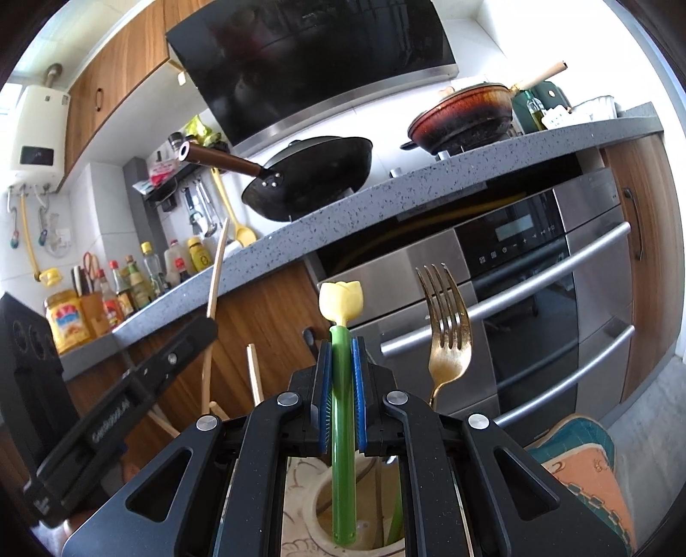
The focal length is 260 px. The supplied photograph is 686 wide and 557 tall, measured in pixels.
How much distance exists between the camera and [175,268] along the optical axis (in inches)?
32.07

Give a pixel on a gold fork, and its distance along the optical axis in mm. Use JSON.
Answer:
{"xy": [446, 317], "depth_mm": 123}

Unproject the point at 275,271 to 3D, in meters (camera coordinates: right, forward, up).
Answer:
(-0.091, 0.346, 0.016)

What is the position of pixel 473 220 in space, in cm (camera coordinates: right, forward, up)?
(17.5, 31.9, 8.4)

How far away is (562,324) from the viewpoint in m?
0.330

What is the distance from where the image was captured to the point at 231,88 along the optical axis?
652 mm

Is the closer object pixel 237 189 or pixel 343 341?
pixel 343 341

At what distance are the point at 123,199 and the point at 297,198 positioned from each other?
940mm

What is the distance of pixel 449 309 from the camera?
0.399 feet

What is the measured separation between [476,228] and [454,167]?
0.090 m

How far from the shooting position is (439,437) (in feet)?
0.198

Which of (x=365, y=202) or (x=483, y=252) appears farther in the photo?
(x=483, y=252)

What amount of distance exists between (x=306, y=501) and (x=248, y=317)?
0.967 ft

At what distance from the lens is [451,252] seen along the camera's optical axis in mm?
328

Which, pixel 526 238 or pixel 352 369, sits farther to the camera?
pixel 526 238

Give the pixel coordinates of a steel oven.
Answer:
(536, 274)

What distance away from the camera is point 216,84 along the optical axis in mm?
625

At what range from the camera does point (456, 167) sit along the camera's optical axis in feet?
0.922

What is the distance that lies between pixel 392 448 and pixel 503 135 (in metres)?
0.714
